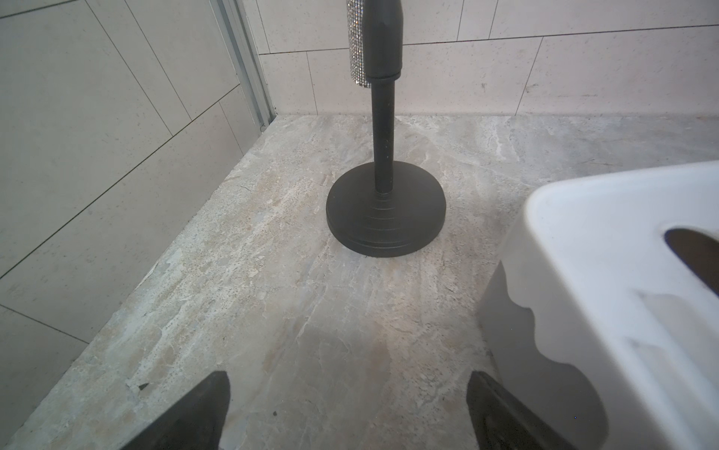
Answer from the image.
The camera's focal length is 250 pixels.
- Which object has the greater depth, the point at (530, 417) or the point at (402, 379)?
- the point at (402, 379)
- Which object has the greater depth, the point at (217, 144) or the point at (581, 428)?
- the point at (217, 144)
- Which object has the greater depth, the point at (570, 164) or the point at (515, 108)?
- the point at (515, 108)
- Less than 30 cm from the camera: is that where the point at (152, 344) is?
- yes
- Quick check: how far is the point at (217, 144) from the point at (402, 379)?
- 35.4 cm
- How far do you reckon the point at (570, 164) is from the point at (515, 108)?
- 11.6 cm
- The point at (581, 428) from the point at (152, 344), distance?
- 24.8 cm
